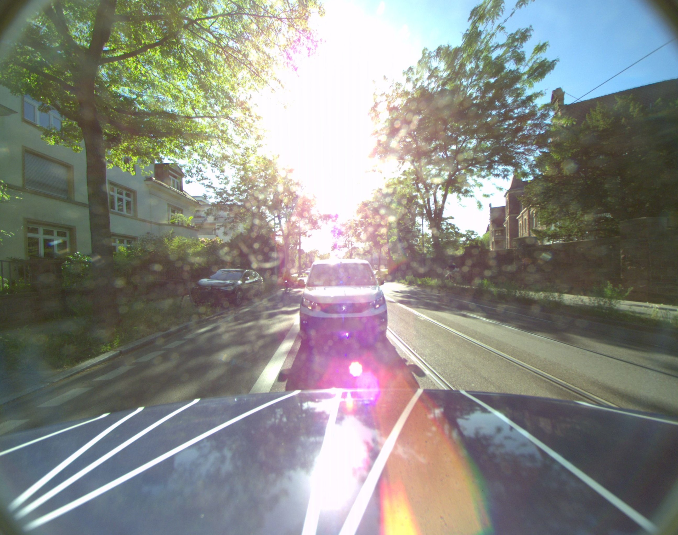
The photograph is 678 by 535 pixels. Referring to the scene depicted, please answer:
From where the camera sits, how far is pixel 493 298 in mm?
10526

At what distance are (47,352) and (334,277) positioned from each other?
18.9ft

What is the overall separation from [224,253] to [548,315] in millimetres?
23407

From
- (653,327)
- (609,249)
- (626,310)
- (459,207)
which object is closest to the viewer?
(653,327)

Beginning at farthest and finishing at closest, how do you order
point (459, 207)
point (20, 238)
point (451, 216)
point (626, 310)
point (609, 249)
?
1. point (451, 216)
2. point (459, 207)
3. point (20, 238)
4. point (609, 249)
5. point (626, 310)

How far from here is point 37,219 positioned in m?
10.9

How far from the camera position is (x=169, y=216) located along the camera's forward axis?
788 inches

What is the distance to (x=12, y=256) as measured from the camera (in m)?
10.0

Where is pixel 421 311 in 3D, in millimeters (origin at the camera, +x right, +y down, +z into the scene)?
(3015, 1539, 8870)

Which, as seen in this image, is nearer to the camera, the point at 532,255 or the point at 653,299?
the point at 653,299

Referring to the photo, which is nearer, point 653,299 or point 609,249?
point 653,299

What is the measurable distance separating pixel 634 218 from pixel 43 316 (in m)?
23.8

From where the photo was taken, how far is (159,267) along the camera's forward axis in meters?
11.7

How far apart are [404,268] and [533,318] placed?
26108 mm

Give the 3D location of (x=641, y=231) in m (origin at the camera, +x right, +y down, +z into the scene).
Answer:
(9.87, -1.26, 7.82)

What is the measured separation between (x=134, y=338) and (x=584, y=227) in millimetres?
21435

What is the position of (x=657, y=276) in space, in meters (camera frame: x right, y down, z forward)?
(10.07, 0.19, 7.55)

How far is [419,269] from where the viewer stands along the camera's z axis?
27502mm

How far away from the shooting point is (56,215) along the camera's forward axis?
11.6 m

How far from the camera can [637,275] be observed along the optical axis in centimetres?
796

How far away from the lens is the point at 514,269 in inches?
527

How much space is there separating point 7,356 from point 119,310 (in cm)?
205
